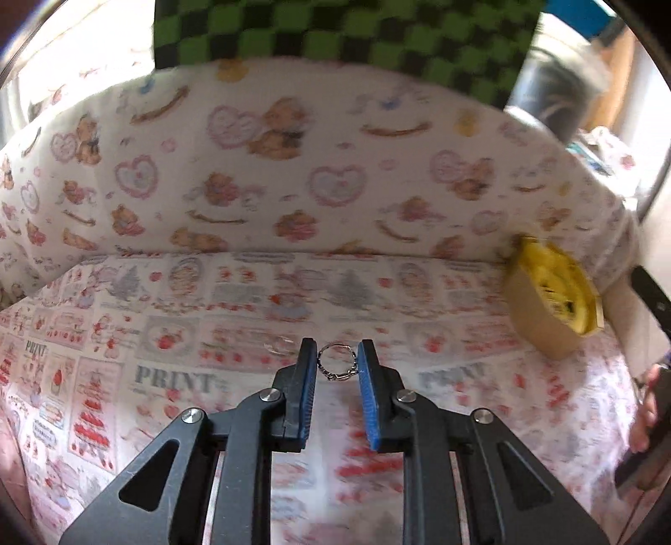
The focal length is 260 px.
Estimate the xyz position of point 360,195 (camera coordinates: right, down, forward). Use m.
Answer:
(0.017, -0.054, 0.160)

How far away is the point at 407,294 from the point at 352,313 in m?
0.048

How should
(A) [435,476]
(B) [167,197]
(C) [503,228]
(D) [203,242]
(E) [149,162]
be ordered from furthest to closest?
(C) [503,228], (D) [203,242], (B) [167,197], (E) [149,162], (A) [435,476]

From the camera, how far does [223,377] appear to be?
0.414 ft

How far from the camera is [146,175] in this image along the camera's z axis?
0.390ft

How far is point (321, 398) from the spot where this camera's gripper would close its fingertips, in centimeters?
3.1

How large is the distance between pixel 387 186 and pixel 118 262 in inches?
8.65

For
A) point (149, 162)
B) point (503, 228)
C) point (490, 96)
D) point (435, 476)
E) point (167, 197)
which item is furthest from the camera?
point (503, 228)

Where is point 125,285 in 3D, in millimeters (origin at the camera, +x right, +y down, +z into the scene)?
(-159, 4, 149)

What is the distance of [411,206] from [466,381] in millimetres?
127

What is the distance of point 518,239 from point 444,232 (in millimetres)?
93

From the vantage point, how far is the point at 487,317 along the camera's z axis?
0.605 feet

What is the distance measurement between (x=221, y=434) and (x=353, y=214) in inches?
5.93

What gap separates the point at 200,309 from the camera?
150 millimetres

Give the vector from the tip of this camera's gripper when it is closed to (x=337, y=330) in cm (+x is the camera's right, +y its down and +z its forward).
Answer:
(0.3, -0.3, 3.0)

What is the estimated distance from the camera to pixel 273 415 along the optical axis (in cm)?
7.3

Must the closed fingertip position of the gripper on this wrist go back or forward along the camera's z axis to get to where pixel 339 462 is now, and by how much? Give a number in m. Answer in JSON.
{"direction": "back", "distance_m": 0.021}

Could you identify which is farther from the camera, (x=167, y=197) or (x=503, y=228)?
(x=503, y=228)

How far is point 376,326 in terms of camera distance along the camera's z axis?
166 millimetres

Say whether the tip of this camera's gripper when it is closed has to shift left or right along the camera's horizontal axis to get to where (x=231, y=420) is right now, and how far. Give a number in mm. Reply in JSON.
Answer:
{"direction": "left", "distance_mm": 33}

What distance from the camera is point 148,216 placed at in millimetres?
142

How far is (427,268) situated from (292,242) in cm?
11.2

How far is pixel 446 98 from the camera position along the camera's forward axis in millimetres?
105

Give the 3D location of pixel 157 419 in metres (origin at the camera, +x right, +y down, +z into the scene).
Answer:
(-0.096, 0.076, 0.101)

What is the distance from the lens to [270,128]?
11.5 cm

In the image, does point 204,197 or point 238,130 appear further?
point 204,197

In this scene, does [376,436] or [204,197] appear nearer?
[376,436]
